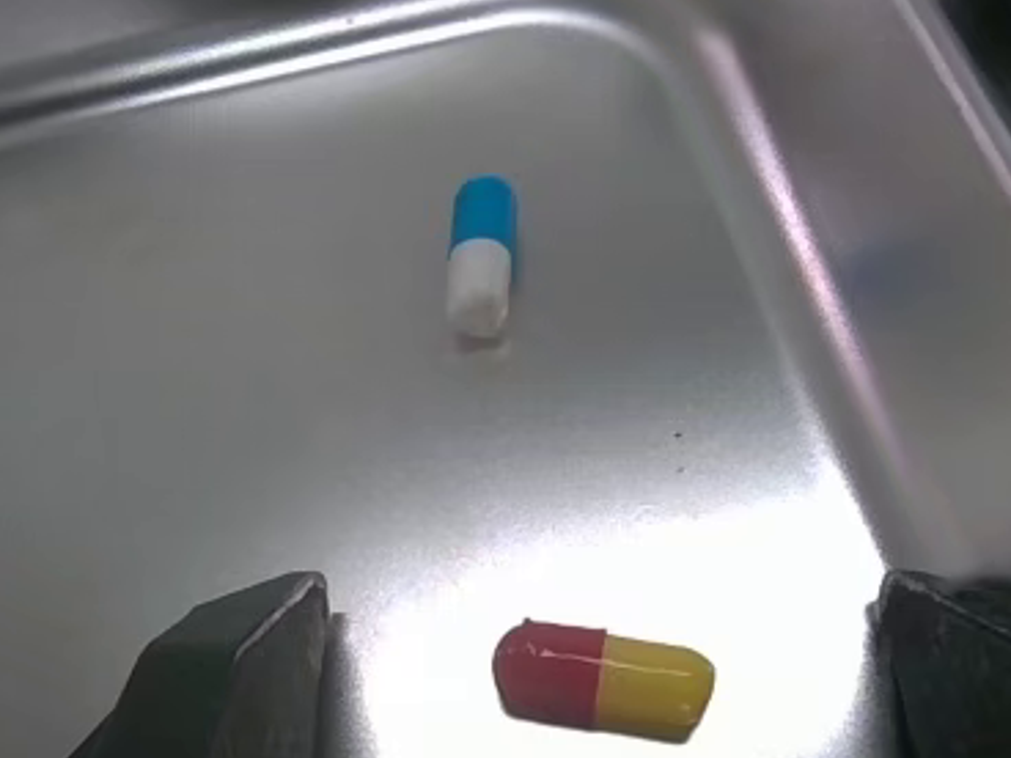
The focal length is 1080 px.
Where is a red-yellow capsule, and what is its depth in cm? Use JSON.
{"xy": [561, 674], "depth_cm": 10.1}
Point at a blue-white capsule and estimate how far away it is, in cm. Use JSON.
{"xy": [484, 221], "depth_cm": 11.9}
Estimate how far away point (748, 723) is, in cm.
10.1
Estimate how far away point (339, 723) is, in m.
0.10
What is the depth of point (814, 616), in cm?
10.5
